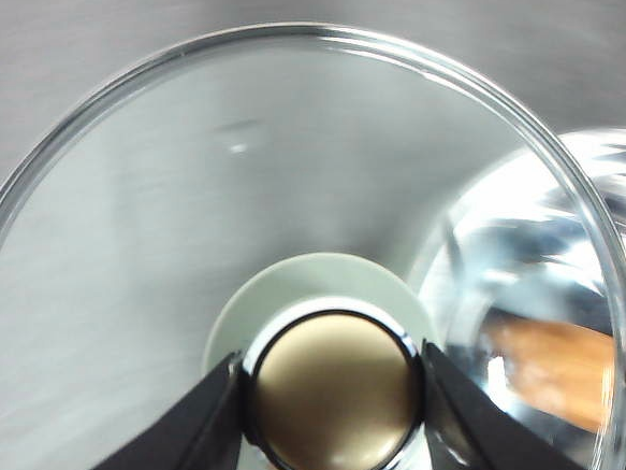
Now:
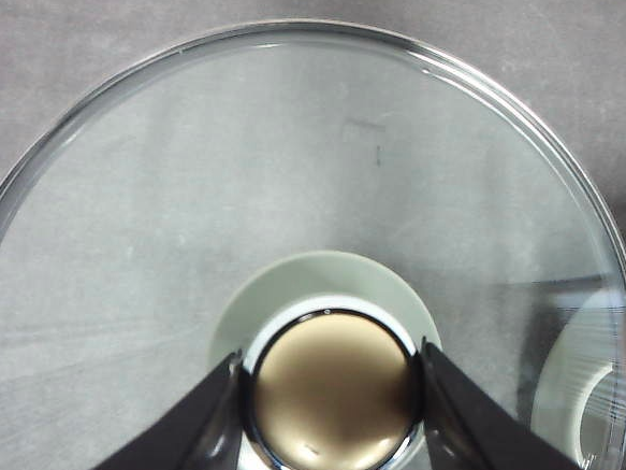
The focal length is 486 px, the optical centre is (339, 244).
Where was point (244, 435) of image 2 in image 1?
moved
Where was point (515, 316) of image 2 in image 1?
hidden
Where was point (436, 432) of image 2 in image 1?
on the gripper
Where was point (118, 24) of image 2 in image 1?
out of view
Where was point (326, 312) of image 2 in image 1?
moved
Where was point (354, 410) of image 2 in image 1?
on the gripper
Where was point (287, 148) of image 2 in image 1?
[56, 202]
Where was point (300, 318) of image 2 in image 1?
moved
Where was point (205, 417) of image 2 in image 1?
on the gripper
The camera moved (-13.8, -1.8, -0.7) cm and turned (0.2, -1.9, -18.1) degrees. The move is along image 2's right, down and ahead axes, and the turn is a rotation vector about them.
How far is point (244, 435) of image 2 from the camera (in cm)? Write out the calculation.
In image 1: it moved, so can't triangulate
Depth ≈ 11.4 cm
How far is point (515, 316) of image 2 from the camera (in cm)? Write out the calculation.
In image 1: hidden, so can't triangulate
Depth ≈ 36.7 cm
